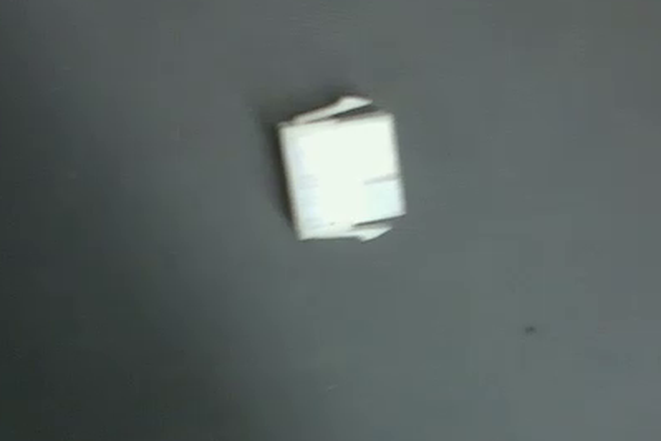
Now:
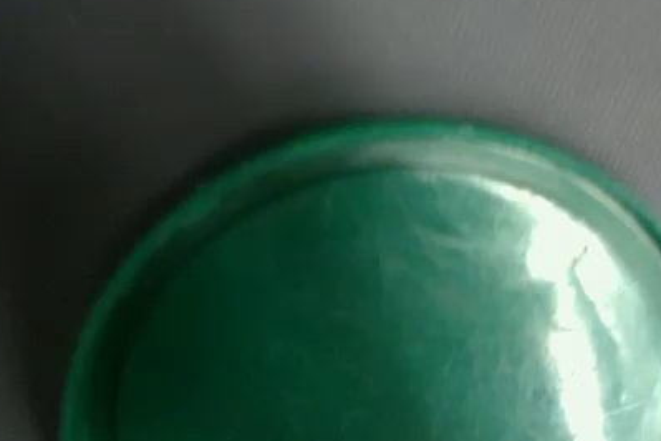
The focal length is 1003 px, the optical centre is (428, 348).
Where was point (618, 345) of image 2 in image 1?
out of view
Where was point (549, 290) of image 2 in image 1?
out of view
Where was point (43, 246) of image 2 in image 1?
out of view
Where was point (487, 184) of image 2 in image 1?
out of view
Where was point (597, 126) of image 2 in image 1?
out of view
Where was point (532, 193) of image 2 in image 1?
out of view
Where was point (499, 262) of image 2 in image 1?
out of view
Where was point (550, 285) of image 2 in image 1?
out of view
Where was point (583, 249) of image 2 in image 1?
out of view
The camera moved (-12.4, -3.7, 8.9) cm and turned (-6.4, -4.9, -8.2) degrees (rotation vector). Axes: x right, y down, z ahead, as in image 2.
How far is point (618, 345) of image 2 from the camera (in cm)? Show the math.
Match in image 1: out of view, so can't triangulate
Depth by eye ~ 13.6 cm
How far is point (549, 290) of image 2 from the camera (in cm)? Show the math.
Match in image 1: out of view, so can't triangulate
Depth by eye ~ 13.2 cm
